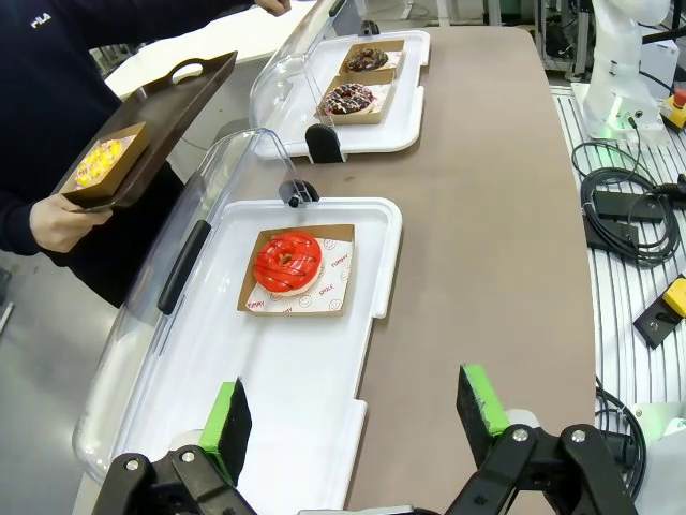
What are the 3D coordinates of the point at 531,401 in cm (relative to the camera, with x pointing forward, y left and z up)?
(36.5, -20.2, -14.8)

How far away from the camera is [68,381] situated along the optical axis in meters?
1.683

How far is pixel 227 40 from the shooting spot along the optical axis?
1227mm

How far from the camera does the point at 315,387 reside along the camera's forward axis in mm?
428

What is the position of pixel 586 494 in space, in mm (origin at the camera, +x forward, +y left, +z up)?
(67, -58, -55)

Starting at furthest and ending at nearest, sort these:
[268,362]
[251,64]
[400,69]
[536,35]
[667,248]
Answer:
[536,35], [251,64], [400,69], [667,248], [268,362]

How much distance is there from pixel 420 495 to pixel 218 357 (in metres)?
0.302

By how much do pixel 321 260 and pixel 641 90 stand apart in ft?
2.648

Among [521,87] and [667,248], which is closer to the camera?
[667,248]

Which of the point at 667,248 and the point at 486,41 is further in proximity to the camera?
the point at 486,41

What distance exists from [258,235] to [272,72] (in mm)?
259

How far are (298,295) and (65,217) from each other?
327 mm

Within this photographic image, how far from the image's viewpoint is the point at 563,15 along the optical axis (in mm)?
1954

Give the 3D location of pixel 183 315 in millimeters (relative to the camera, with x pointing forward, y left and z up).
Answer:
(530, 231, -77)

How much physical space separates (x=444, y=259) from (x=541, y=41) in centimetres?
234.2

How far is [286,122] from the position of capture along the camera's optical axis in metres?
0.734

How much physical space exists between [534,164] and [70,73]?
773 millimetres

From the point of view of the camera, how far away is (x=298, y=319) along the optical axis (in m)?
0.485

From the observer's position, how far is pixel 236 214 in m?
0.607

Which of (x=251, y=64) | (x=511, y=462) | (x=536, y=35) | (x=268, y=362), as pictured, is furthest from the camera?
(x=536, y=35)

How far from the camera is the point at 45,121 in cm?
45.8

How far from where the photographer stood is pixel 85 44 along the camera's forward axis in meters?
0.504

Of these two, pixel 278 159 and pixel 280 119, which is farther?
pixel 280 119
